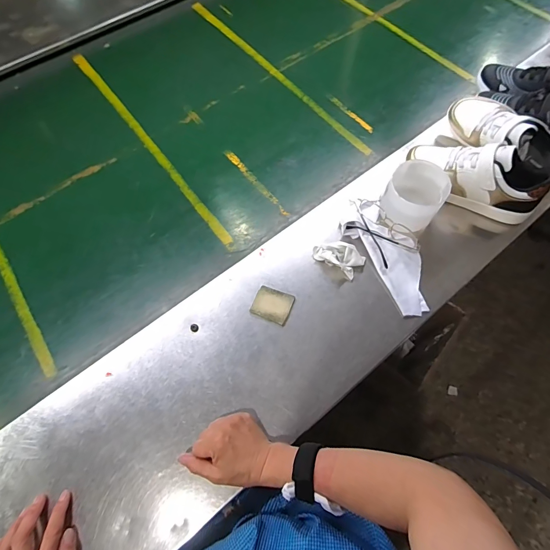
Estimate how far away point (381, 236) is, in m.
0.57
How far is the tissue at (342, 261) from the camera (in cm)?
56.9
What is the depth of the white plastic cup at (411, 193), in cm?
57.4
